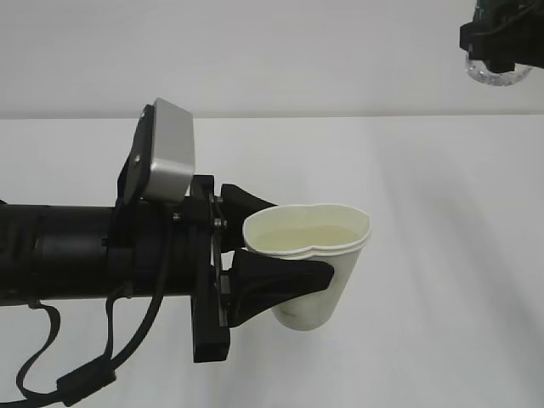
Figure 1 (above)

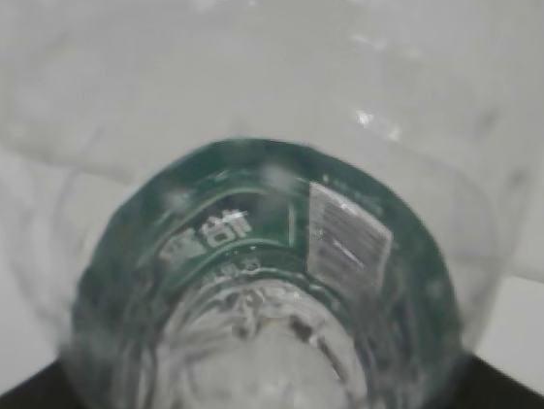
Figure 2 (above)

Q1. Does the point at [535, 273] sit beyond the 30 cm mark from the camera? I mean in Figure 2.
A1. Yep.

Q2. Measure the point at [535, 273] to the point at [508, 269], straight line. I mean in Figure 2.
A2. The vector from the point at [535, 273] to the point at [508, 269] has a length of 2.9 cm.

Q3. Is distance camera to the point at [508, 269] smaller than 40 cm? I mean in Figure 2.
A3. Nope.

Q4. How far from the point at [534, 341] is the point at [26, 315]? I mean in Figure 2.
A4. The 3D distance between the point at [26, 315] and the point at [534, 341] comes to 47.4 cm.

